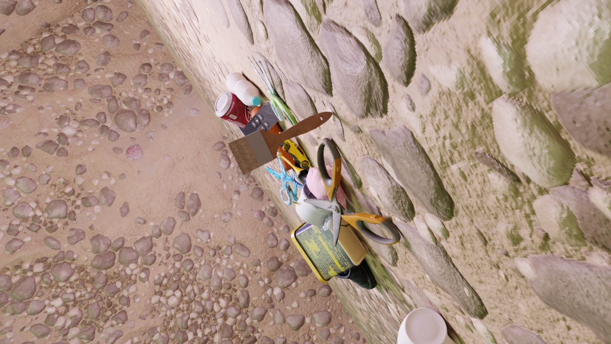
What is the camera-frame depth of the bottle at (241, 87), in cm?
97.7
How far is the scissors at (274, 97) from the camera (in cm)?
82.7
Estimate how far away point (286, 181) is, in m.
0.999
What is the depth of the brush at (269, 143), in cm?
57.6
